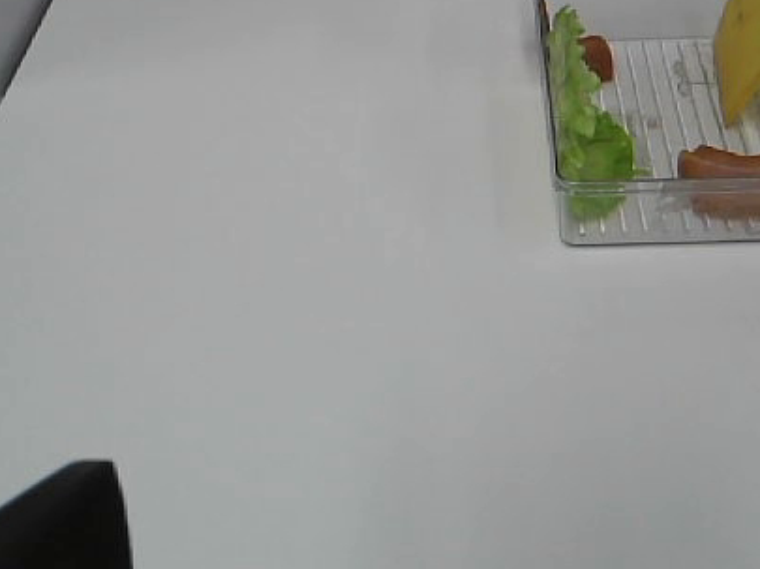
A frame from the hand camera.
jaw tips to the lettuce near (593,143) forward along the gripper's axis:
36.8 centimetres
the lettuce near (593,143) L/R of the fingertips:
right
